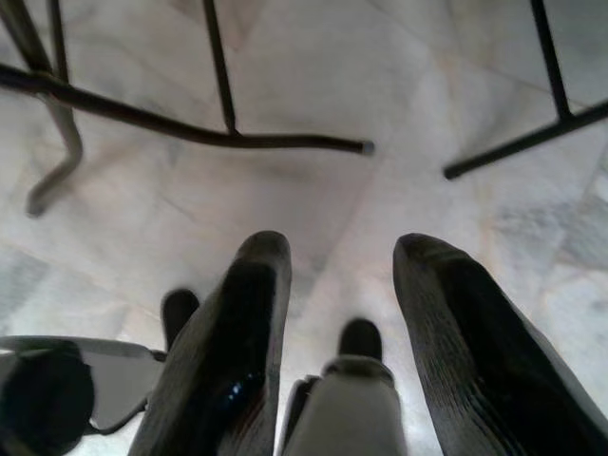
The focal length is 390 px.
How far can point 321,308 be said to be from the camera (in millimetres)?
645

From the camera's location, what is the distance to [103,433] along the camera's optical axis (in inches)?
14.57

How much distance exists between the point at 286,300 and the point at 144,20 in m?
0.924

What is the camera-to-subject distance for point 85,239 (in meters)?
0.705

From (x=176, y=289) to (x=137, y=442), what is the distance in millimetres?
651

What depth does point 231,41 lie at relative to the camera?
0.760 m

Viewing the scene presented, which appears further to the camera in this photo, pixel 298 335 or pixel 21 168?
pixel 21 168

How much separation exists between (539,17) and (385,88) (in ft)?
0.837

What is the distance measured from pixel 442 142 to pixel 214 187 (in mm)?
410

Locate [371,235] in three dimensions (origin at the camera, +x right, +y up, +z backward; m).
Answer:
(0.116, -0.020, -0.655)

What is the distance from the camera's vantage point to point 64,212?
0.717 metres

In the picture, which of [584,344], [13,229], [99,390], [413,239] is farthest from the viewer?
[13,229]

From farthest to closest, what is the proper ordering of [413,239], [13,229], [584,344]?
1. [13,229]
2. [584,344]
3. [413,239]

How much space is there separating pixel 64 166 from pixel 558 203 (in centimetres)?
78.2

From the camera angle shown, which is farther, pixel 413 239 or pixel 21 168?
pixel 21 168

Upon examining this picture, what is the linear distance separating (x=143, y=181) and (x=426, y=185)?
50.9 centimetres

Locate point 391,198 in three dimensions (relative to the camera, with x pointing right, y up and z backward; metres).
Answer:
(0.151, 0.044, -0.660)

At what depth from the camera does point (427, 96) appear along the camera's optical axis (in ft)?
2.224

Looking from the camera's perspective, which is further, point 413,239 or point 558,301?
point 558,301

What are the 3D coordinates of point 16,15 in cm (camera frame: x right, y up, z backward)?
(-25.2, 18.2, -33.6)

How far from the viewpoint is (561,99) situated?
0.477 metres

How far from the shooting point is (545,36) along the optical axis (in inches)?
19.08

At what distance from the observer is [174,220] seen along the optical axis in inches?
27.17
